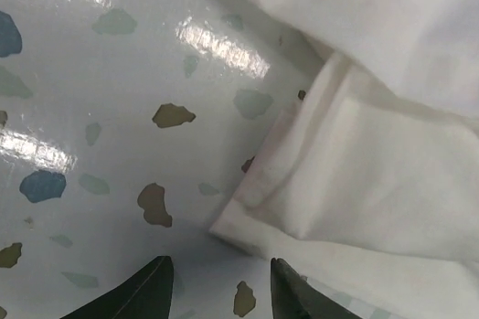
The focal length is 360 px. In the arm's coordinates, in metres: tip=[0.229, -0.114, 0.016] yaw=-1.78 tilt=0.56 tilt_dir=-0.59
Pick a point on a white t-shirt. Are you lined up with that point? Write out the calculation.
White t-shirt: at (399, 176)
Spot straight below the gripper: (216, 256)
Offset right in the picture: about 0.062 m
Offset up in the picture: about 0.040 m
Picture right, in the arm's axes = (cos(yaw), sin(yaw)) = (cos(-1.78), sin(-1.78)) = (-0.208, -0.978)
Picture up, in the arm's axes = (-sin(yaw), cos(yaw)) = (0.978, -0.208)
Move = offset right * picture right + offset up * picture up = 0.062 * (-0.208, -0.978) + 0.040 * (0.978, -0.208) = (0.026, -0.069) m
Goal = tip + move = (0.229, -0.114) + (0.026, -0.069) = (0.255, -0.183) m
Distance to move = sqrt(0.026^2 + (-0.069)^2) = 0.074 m
Lined up (within 0.02 m)? 0.074 >= 0.02, so no
